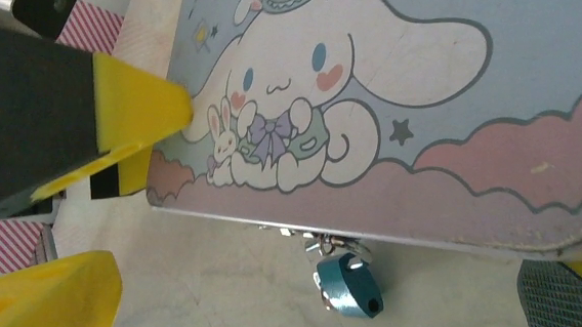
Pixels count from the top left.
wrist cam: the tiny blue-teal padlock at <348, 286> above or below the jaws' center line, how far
Down: 2 inches
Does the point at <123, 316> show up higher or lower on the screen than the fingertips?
Lower
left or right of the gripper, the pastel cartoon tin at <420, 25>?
Right
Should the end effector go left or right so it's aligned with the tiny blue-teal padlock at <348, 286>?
Right
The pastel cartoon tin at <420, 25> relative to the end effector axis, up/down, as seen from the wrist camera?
Up: 2 inches
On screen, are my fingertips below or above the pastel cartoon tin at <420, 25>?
Below
